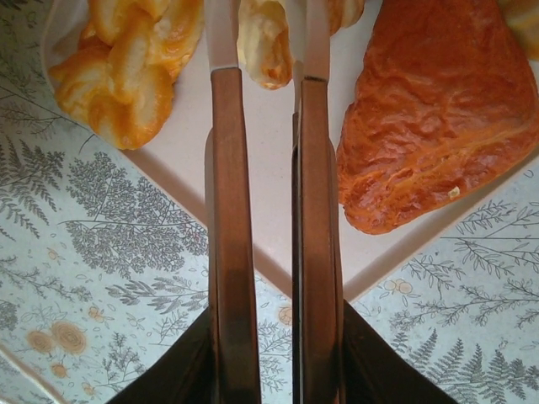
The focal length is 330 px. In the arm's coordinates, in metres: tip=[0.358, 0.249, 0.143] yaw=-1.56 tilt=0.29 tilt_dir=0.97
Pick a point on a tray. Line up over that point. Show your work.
Tray: at (171, 160)
Going straight down, the gripper lands at: (277, 314)
Error right in the picture ≈ -0.104 m
Error up in the picture ≈ 0.022 m
Picture right, in the arm's axes = (cos(yaw), sin(yaw)) = (cos(-1.56), sin(-1.56)) = (0.011, -1.000)
Picture up, in the arm's axes = (-sin(yaw), cos(yaw)) = (1.000, 0.011)
Move = error right · picture right + error up · picture up = -0.104 · (0.011, -1.000) + 0.022 · (1.000, 0.011) = (0.021, 0.104) m
Goal = tip + move = (0.358, 0.249) + (0.021, 0.104) = (0.379, 0.353) m
Distance to move = √(0.021² + 0.104²) = 0.106 m
Lined up before moving (within 0.02 m)? 0.106 ≥ 0.02, so no
